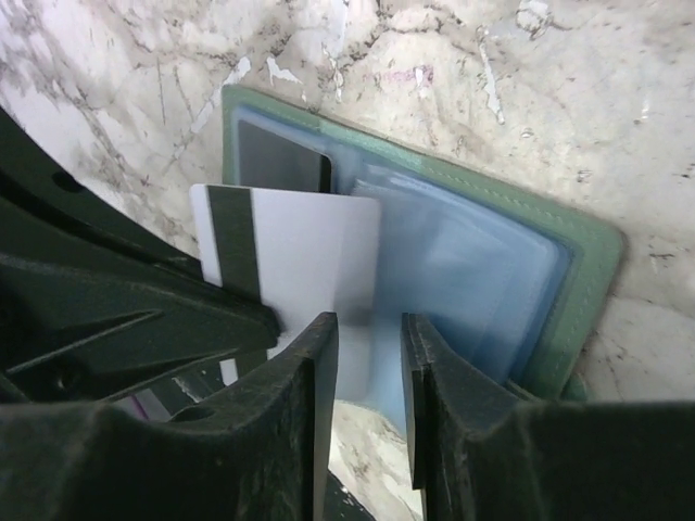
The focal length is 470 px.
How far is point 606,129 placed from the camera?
0.098m

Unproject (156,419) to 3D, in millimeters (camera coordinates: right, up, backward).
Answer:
(-162, -136, -417)

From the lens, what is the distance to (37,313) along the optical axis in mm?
153

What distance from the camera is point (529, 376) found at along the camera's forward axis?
127mm

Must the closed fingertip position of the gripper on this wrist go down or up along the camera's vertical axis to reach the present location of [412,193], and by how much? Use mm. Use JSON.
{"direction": "up", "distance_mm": 39}

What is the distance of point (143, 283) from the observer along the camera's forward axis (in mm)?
145

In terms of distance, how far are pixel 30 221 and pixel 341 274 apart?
0.089m

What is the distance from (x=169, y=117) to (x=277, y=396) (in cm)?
20.5

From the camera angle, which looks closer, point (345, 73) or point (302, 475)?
point (302, 475)

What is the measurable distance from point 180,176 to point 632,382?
0.229 m

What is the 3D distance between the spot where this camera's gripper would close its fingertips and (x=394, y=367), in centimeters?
2.2

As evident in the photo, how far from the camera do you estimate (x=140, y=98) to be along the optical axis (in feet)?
0.869

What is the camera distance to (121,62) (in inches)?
10.59

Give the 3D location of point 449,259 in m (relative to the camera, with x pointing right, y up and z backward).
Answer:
(0.029, 0.000, -0.133)

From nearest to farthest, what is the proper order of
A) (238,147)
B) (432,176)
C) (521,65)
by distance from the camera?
(521,65), (432,176), (238,147)

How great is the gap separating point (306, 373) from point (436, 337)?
0.037 m

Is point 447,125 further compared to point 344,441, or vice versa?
point 344,441

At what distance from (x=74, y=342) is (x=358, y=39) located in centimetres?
12.7

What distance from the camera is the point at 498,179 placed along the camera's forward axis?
0.398 feet

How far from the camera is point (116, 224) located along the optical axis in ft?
0.513

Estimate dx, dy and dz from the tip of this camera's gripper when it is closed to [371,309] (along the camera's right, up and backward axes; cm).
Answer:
(0.1, 0.3, -0.8)

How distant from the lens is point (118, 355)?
16.1 centimetres

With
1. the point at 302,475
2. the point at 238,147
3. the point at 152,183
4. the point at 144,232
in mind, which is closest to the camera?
the point at 302,475

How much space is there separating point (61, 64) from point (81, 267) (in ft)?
0.893

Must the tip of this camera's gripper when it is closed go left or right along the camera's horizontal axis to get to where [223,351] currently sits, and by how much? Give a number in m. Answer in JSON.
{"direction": "left", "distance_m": 0.048}

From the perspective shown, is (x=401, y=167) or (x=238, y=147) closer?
(x=401, y=167)

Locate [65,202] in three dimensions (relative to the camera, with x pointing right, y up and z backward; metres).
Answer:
(-0.086, 0.018, -0.152)
